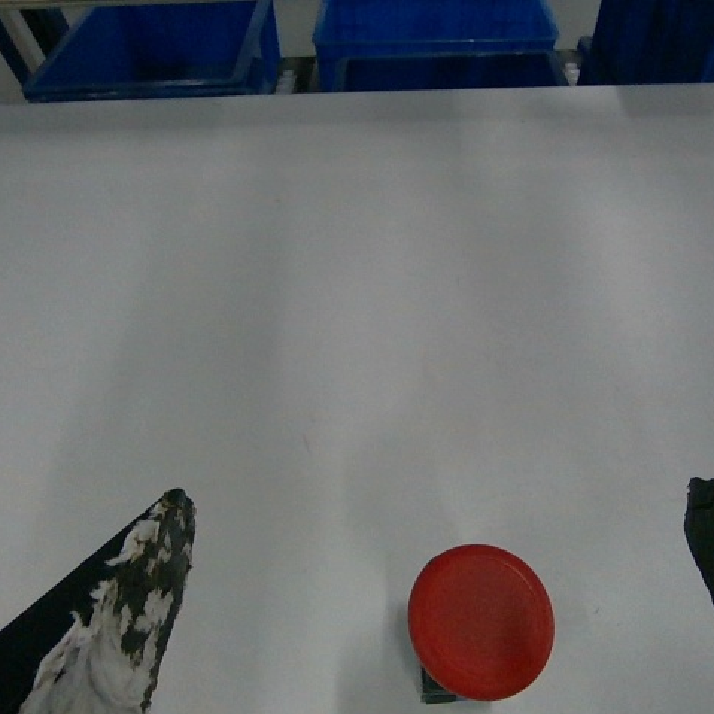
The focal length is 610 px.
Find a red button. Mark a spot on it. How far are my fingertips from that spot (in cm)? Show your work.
Where the fingertips would meet: pixel (443, 505), depth ≈ 10.0 cm
Red button: pixel (480, 620), depth ≈ 15.9 cm
Ahead = object depth - fingertip depth = 15.9 - 10.0 = 5.9 cm
Right of the fingertips ≈ 1.5 cm
Down from the fingertips ≈ 4.4 cm
Total distance = √(ahead² + right² + down²) = √(5.9² + 1.5² + 4.4²) = 7.5 cm
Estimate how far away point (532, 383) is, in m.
0.283
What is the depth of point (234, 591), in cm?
23.3
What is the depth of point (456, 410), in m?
0.275
